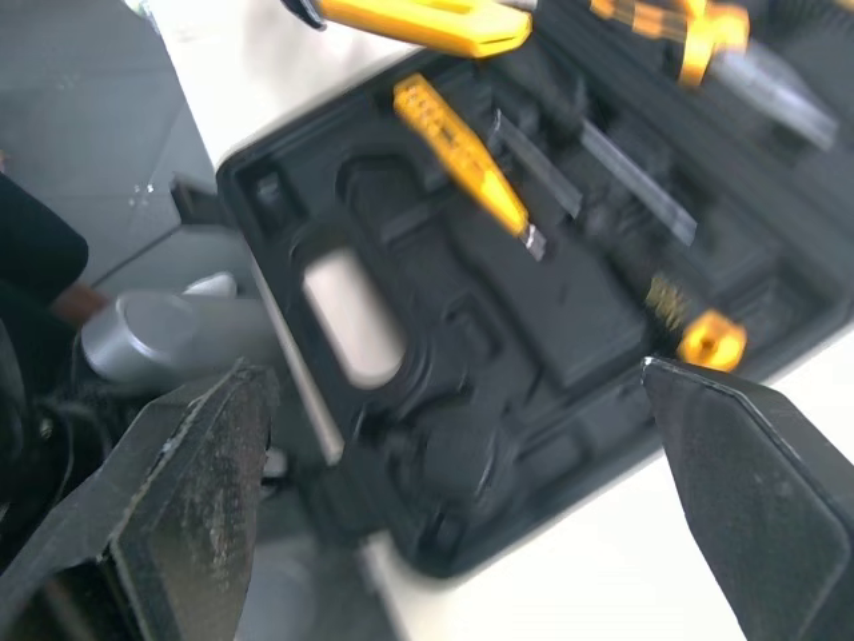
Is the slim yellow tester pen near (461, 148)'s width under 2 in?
yes
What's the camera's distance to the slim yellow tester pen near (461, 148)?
approx. 25.0 cm
